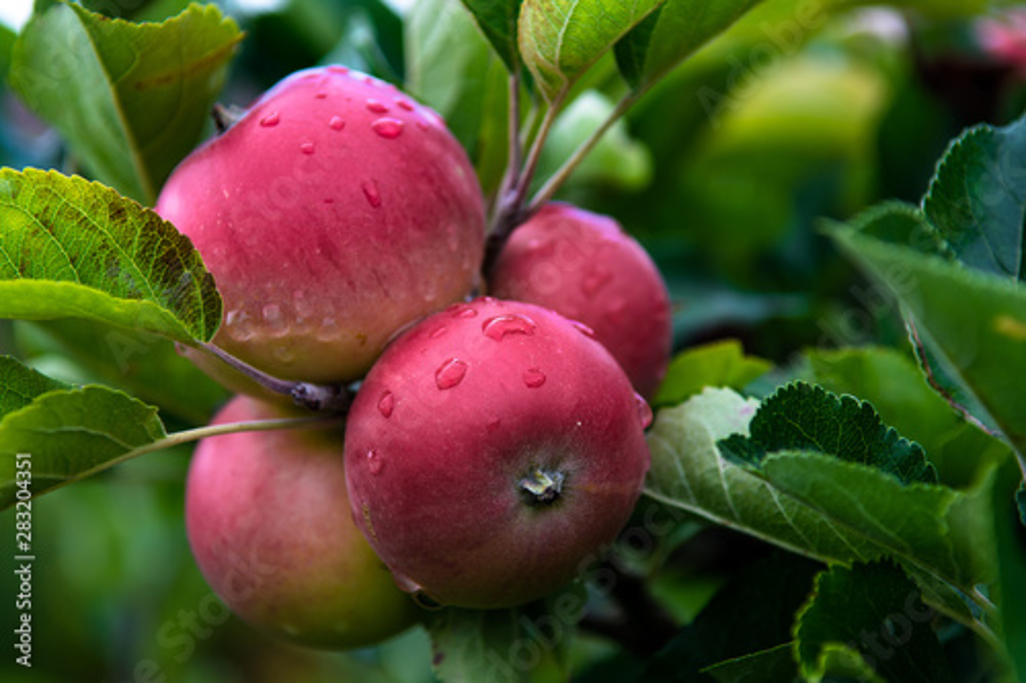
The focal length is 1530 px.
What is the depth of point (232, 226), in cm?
33.7
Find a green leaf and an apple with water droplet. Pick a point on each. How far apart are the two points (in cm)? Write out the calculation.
Green leaf: at (823, 505), depth ≈ 31.0 cm
Apple with water droplet: at (329, 222), depth ≈ 33.5 cm
Difference across the image ≈ 11.9 cm
Depth difference = 33.5 - 31.0 = 2.5 cm
Straight-line distance = √(difference across the image² + depth difference²) = √(11.9² + 2.5²) = 12.2 cm
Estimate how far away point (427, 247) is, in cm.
34.4
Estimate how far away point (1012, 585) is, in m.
0.28
